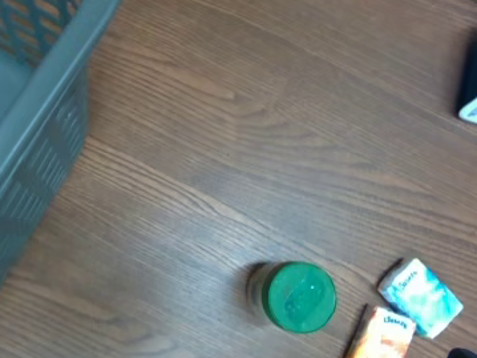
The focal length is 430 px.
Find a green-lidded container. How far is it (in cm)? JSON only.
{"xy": [290, 286], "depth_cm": 39.5}
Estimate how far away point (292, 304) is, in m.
0.394
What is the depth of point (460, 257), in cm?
50.1
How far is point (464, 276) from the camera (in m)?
0.499
